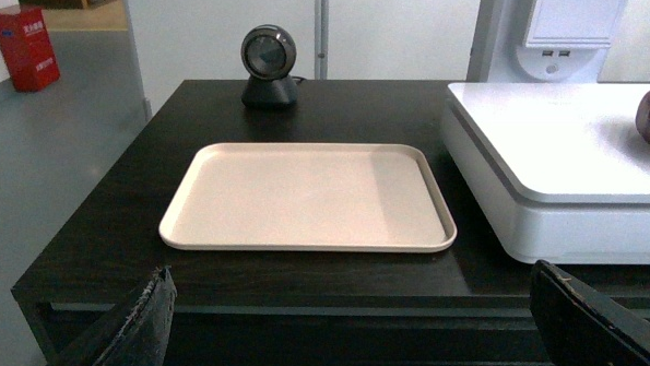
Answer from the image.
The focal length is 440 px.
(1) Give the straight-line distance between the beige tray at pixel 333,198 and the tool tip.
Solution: About 413 mm straight-line.
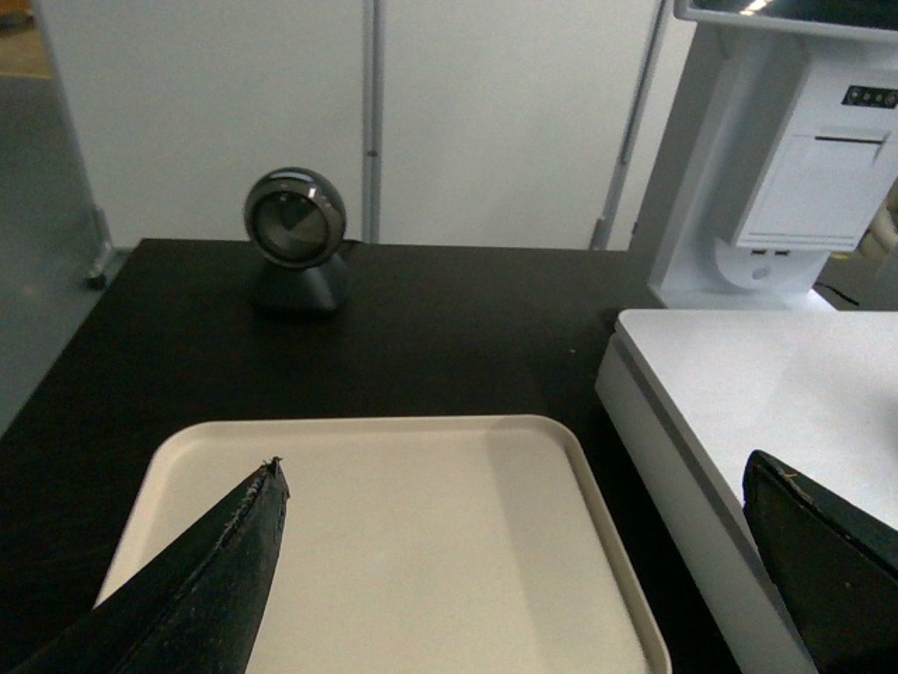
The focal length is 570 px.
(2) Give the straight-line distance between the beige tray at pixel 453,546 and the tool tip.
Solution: About 280 mm straight-line.
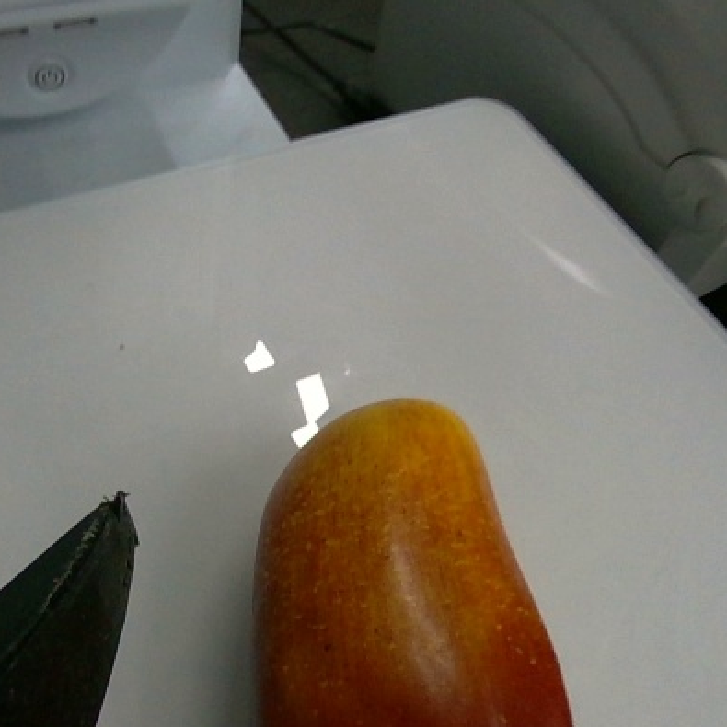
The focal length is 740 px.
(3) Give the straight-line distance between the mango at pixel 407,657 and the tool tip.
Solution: About 44 mm straight-line.
